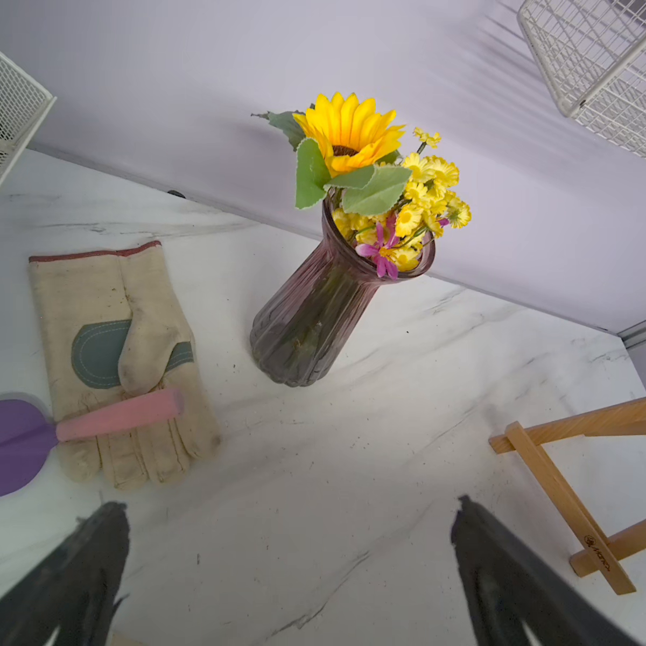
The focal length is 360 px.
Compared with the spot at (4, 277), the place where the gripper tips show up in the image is lower.
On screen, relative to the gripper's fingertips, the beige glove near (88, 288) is higher.
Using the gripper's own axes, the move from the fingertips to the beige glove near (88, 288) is 22 centimetres left, 6 centimetres down and 29 centimetres forward.
